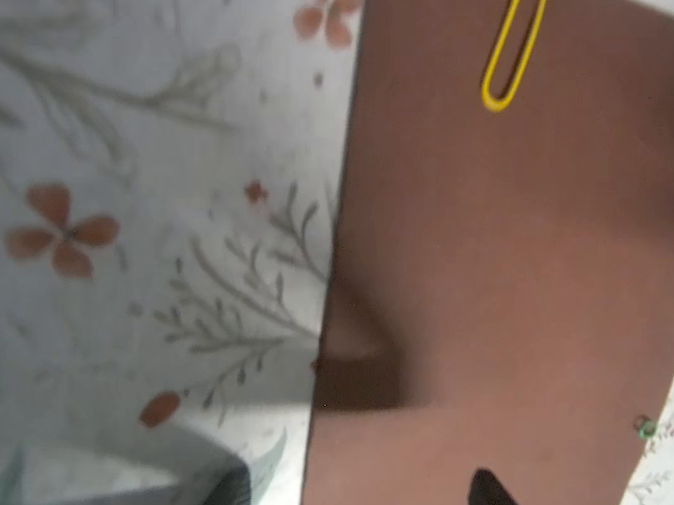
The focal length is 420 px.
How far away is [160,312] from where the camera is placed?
0.259ft

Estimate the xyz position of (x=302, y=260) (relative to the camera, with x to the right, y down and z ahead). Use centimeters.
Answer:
(-0.7, 0.1, 8.6)

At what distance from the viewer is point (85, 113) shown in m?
0.07

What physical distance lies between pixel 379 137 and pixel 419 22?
2.1cm

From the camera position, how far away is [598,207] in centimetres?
11.3

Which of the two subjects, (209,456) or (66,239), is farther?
(209,456)

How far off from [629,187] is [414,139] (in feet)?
0.24

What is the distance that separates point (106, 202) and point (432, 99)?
0.06m

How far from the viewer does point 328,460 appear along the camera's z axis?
0.349 ft

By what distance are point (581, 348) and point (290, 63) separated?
11.9 cm

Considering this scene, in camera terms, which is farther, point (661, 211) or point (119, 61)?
point (661, 211)

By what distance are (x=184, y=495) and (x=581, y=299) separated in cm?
11.6

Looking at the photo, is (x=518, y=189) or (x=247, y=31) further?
(x=518, y=189)

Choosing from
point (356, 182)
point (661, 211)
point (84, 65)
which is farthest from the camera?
point (661, 211)

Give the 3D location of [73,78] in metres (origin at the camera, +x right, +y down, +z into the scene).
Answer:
(-0.038, -0.024, 0.063)

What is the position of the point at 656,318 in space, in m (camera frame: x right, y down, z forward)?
(0.110, 0.021, 0.141)

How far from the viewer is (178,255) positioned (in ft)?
0.25

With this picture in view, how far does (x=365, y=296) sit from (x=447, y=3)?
5.7 cm

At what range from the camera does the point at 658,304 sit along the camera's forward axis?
0.14 metres

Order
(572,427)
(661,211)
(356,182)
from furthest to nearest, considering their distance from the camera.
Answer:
1. (572,427)
2. (661,211)
3. (356,182)

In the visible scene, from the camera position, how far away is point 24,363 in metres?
0.07

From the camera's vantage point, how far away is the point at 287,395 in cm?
9.6

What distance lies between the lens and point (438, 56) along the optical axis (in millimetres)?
82
